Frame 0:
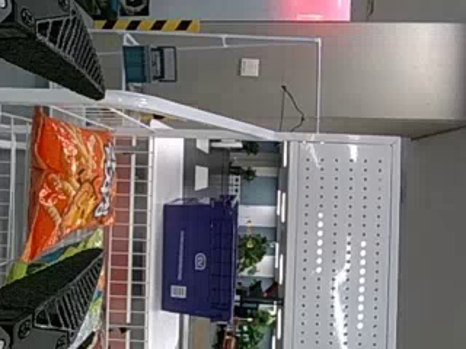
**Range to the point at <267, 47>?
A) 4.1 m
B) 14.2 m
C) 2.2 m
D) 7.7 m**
C

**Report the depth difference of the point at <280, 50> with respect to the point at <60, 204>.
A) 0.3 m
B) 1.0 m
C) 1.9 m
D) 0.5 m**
C

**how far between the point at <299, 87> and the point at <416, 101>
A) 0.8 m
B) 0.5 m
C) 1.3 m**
A

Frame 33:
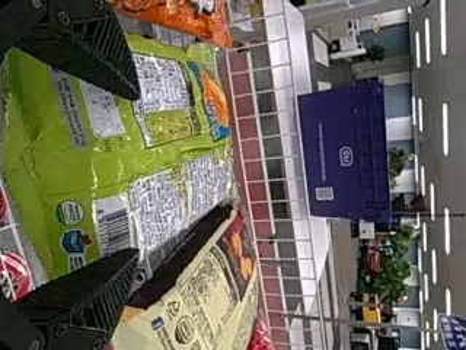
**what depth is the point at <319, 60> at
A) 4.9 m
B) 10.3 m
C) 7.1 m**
C

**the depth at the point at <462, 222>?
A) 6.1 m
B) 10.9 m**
A

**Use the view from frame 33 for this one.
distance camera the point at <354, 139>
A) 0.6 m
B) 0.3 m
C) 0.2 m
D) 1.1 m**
D

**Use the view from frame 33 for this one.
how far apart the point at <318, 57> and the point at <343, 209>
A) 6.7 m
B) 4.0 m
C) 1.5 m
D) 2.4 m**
A

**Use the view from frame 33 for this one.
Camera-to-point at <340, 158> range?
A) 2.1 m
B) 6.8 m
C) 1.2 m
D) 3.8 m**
C

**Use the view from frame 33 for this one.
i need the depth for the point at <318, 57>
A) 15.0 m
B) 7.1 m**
B

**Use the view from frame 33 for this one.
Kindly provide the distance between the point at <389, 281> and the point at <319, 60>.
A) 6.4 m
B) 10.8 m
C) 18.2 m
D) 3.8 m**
A

